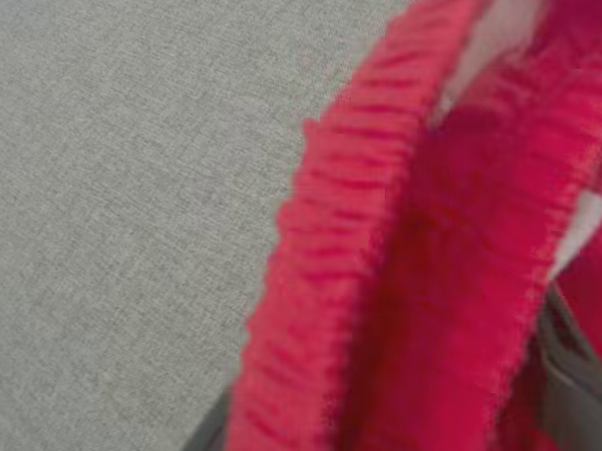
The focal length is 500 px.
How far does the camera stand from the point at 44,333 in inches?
7.79

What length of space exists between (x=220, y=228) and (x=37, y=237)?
0.084 m

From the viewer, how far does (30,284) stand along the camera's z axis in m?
0.212

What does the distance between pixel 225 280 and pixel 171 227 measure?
0.114 feet

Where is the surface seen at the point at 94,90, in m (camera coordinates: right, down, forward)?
(-0.092, -0.062, 0.250)

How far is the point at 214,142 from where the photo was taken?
0.205 metres

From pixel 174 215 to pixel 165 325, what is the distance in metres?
0.042

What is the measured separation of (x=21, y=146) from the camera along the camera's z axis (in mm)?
255

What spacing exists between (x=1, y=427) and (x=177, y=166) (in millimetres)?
105

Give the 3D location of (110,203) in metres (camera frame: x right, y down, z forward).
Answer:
(-0.072, -0.009, 0.214)

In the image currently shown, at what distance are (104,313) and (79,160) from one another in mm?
77

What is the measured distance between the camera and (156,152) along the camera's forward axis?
0.709 feet

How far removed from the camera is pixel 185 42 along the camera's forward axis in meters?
0.236

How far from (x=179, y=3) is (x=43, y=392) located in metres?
0.172

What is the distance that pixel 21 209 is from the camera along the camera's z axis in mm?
234

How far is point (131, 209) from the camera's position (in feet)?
0.679

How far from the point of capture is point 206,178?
0.198 metres

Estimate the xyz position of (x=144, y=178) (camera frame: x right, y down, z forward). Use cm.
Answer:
(-5.9, -1.8, 21.2)
